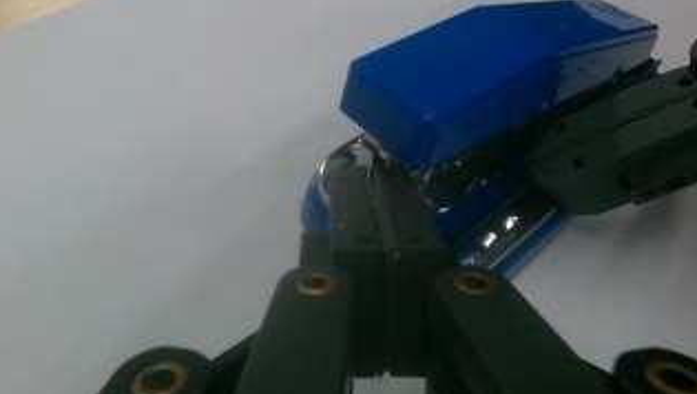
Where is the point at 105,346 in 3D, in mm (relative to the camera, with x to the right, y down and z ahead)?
(-60, 37, 116)

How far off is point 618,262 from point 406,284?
99 millimetres

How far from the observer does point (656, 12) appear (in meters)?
0.220

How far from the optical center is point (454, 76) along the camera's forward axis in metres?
0.090

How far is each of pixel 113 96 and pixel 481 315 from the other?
167mm

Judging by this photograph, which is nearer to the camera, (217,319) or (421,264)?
(421,264)

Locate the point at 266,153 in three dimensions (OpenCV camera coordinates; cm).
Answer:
(-2.7, -1.4, 15.9)

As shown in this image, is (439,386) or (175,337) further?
(175,337)

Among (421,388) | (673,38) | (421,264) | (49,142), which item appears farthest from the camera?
(673,38)

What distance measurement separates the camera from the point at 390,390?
11.3 cm

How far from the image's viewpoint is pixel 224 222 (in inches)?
5.54

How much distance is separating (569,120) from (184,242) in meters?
0.107

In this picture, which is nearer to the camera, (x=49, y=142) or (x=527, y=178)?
(x=527, y=178)

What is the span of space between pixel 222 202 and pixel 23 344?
0.063 meters

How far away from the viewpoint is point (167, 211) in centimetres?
14.3

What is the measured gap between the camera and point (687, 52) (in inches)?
7.92

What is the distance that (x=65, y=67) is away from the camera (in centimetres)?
18.4

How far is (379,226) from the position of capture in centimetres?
7.2

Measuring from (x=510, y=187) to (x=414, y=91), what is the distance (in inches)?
2.17

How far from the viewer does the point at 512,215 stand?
0.413 feet

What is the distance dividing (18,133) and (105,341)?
0.091m

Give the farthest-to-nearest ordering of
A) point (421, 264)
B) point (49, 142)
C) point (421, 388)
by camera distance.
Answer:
1. point (49, 142)
2. point (421, 388)
3. point (421, 264)

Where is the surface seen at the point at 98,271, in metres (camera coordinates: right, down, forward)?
(-0.069, 0.021, 0.129)
